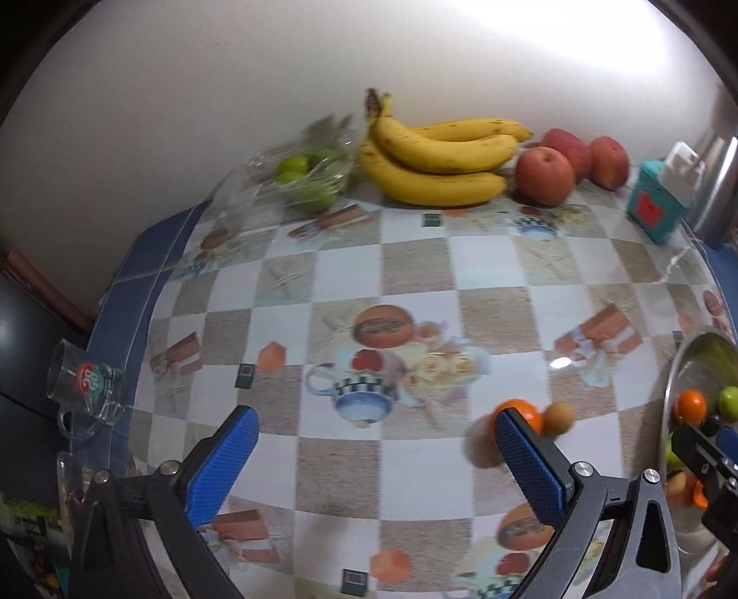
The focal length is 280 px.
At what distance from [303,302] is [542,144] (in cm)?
37.4

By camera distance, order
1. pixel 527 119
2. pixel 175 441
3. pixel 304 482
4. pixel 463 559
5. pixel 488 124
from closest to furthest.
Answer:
pixel 463 559 → pixel 304 482 → pixel 175 441 → pixel 488 124 → pixel 527 119

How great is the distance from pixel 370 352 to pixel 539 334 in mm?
144

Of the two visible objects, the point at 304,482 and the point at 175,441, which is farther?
the point at 175,441

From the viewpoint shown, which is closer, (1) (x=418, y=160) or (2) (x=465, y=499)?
(2) (x=465, y=499)

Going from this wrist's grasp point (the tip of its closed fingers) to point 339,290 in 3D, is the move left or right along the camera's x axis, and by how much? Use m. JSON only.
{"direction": "left", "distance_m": 0.032}

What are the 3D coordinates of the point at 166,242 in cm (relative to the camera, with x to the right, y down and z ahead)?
(-38.3, -15.2, 40.6)

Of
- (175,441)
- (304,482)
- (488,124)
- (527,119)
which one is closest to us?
(304,482)

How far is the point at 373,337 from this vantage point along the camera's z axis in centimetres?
23.8

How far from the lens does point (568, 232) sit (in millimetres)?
247

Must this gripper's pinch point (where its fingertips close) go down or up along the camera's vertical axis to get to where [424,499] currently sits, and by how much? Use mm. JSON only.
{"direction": "down", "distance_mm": 90}

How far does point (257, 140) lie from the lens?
0.35m

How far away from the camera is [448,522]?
0.16 metres

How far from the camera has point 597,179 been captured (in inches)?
10.61

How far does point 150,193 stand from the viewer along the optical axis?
400 millimetres

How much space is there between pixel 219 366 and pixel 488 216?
324 millimetres

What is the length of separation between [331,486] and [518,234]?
0.952 ft

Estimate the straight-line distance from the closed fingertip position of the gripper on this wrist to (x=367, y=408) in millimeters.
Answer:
86

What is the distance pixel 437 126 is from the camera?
27.0cm

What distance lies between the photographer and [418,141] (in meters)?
0.25

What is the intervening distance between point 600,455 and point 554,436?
51mm

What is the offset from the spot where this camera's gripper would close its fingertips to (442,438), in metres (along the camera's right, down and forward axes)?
(0.050, 0.048, 0.060)

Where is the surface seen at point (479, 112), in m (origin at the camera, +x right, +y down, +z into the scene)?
(0.145, -0.290, 0.287)

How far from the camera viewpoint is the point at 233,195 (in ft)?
1.10

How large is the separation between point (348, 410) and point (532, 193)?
0.975 ft

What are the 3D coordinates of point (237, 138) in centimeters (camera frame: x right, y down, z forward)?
(-21.8, -29.9, 34.2)

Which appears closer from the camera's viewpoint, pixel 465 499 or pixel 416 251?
pixel 465 499
